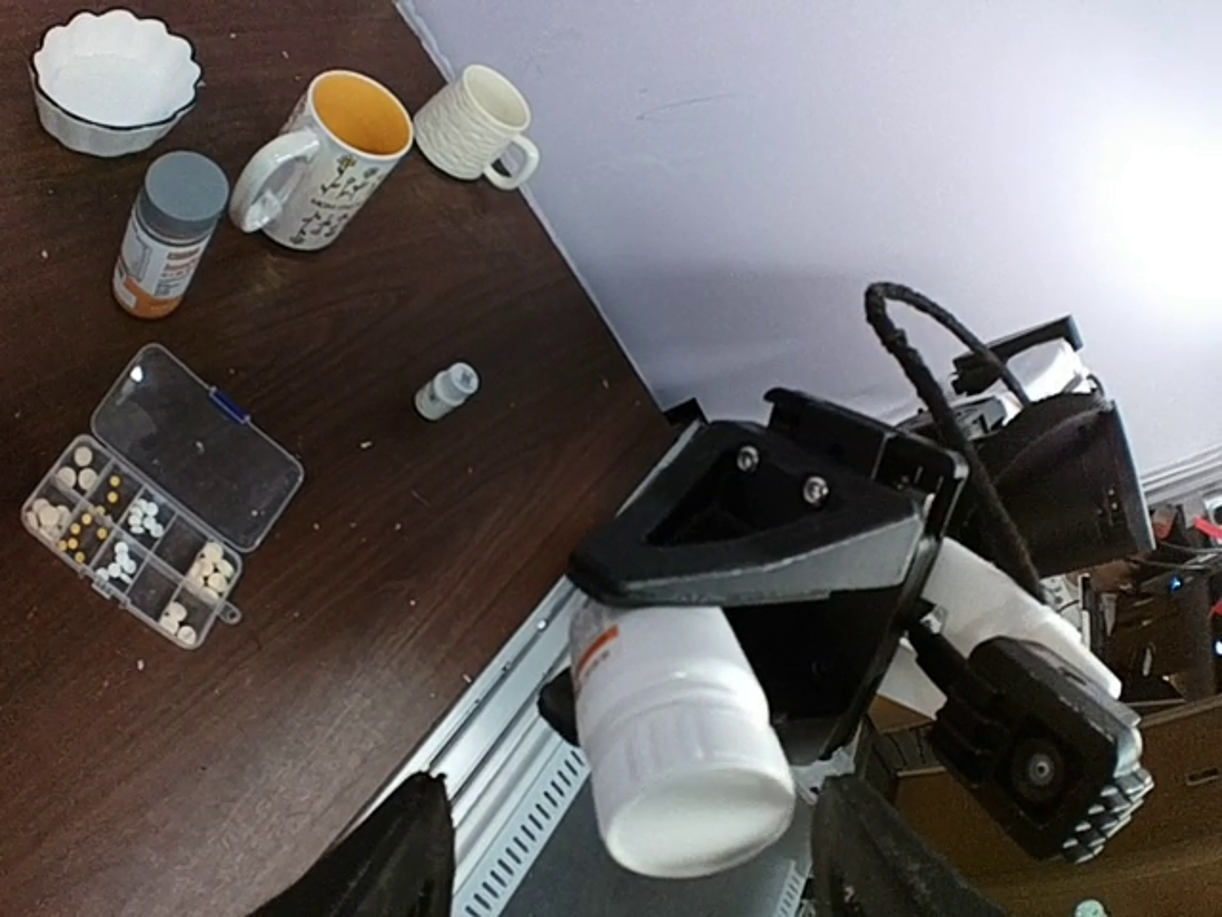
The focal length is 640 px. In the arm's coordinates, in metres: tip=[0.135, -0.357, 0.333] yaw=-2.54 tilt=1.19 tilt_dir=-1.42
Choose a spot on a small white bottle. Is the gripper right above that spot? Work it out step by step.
Small white bottle: pixel (690, 768)
Going straight down, the gripper lands at: (635, 811)
Offset right in the picture ≈ -0.007 m (as if seen from straight overhead; perspective puts the point's pixel right of the landing spot)
Offset up in the picture ≈ 0.005 m
Picture right, in the arm's axes = (cos(yaw), sin(yaw)) = (cos(-2.54), sin(-2.54)) = (-0.824, -0.566)
Picture up, in the arm's axes = (-sin(yaw), cos(yaw)) = (0.566, -0.824)
Move = offset right × picture right + offset up × picture up = -0.007 × (-0.824, -0.566) + 0.005 × (0.566, -0.824) = (0.009, 0.000) m
New position = tip + move = (0.135, -0.357) + (0.009, 0.000) = (0.144, -0.357) m
Distance to move = √(0.009² + 0.000²) = 0.009 m
Lined up (within 0.02 m)? 0.009 < 0.02, so yes
